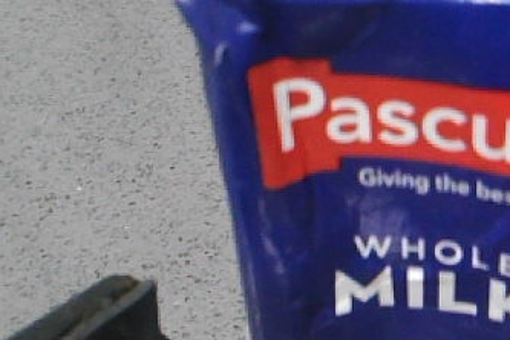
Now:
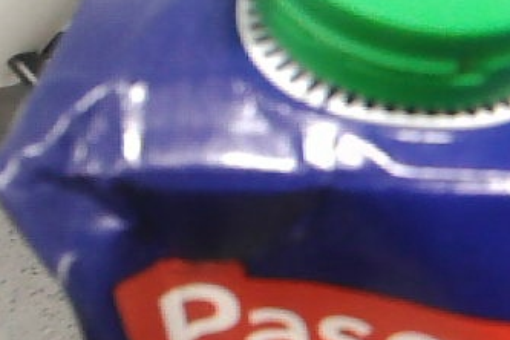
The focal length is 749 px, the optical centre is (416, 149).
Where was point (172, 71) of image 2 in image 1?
moved
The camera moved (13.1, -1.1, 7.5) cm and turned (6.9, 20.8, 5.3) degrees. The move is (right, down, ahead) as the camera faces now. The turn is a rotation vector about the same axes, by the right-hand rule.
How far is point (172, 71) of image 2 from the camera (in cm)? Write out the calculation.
Same point in image 1: it moved, so can't triangulate
Depth by eye ≈ 6.1 cm
